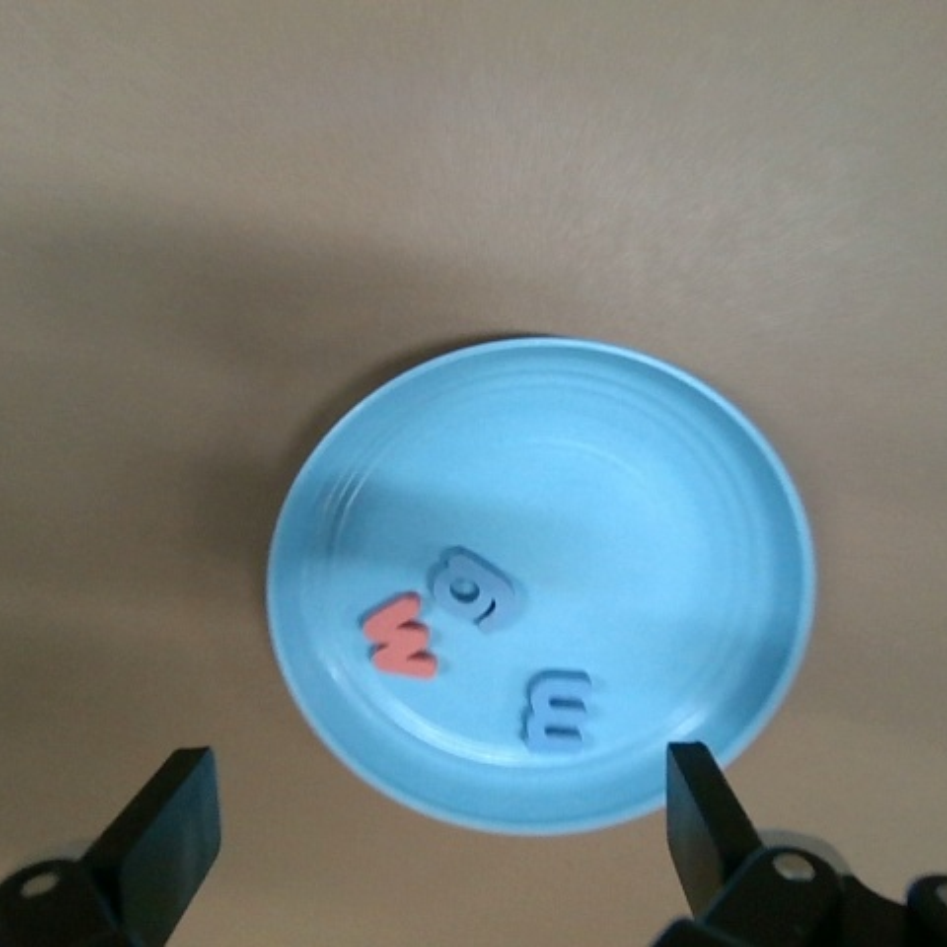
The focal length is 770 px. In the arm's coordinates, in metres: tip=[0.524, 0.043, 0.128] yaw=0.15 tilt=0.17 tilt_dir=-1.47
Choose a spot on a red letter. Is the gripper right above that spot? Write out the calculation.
Red letter: pixel (401, 638)
Going straight down, the gripper lands at: (463, 536)
Gap right in the picture ≈ -0.024 m
Gap up in the picture ≈ -0.040 m
Picture right, in the arm's axes = (cos(yaw), sin(yaw)) = (cos(0.15), sin(0.15)) = (0.989, 0.149)
Picture up, in the arm's axes = (-sin(yaw), cos(yaw)) = (-0.149, 0.989)
Move = gap right × picture right + gap up × picture up = -0.024 × (0.989, 0.149) + (-0.040) × (-0.149, 0.989) = (-0.018, -0.043) m
New position = tip + move = (0.524, 0.043) + (-0.018, -0.043) = (0.506, 0.000) m
Length of the move = √((-0.018)² + (-0.043)²) = 0.047 m
Lined up (within 0.02 m)? 0.047 ≥ 0.02, so no
